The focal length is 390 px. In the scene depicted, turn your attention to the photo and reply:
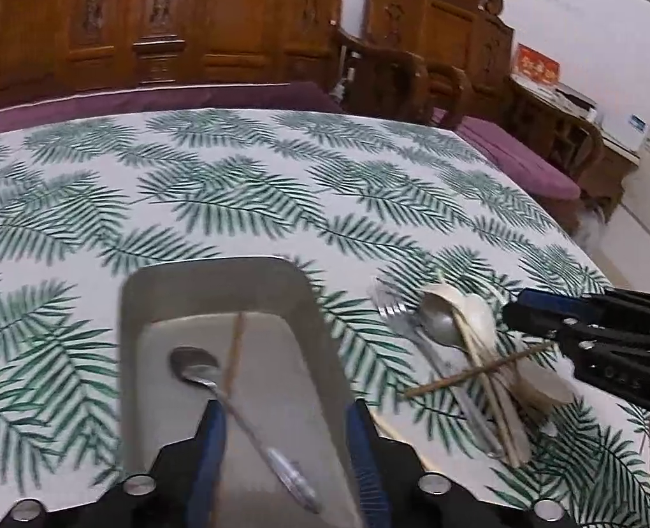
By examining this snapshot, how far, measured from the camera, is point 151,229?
350mm

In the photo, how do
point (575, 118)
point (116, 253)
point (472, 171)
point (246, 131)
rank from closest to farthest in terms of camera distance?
point (116, 253) → point (246, 131) → point (472, 171) → point (575, 118)

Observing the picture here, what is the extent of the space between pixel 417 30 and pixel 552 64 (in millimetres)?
764

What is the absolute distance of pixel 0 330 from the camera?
224 mm

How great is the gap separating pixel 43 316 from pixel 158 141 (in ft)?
1.10

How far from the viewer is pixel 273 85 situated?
118.1cm

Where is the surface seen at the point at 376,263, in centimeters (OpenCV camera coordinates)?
(5.0, -0.1, 37.8)

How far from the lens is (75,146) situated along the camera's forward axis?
46.4cm

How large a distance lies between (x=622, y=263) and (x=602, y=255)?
0.412ft

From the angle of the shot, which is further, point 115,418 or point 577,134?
point 577,134

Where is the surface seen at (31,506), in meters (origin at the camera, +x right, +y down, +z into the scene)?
(-0.062, 0.050, 0.054)

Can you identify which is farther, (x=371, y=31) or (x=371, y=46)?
(x=371, y=31)

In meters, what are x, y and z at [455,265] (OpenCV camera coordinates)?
(0.141, 0.000, 0.408)

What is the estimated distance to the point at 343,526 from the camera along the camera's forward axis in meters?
0.19

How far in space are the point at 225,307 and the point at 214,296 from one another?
0.048ft

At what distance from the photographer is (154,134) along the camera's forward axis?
1.699 feet

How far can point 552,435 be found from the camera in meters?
0.26

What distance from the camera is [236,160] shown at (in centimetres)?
47.6

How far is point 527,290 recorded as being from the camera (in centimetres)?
24.2

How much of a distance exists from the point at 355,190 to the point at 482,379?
0.28 metres

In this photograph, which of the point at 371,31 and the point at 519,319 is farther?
the point at 371,31

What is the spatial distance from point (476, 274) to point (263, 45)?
1106mm

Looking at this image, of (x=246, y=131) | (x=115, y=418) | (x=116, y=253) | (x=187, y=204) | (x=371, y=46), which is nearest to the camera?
(x=115, y=418)
